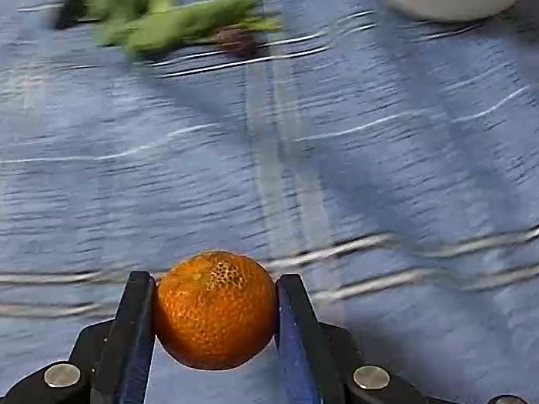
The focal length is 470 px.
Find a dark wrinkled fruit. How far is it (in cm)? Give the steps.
Location: (232, 40)
Edges: (215, 32), (259, 51)
Size in pixels = √((259 − 215)² + (51 − 32)²) = 48 px
Physical size ≈ 2.8 cm
Distance from the camera = focal length × physical size / size in pixels = 470 × 2.8 / 48 = 27.4 cm
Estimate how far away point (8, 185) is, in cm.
23.7
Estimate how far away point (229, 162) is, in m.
0.202
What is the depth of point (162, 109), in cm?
23.2
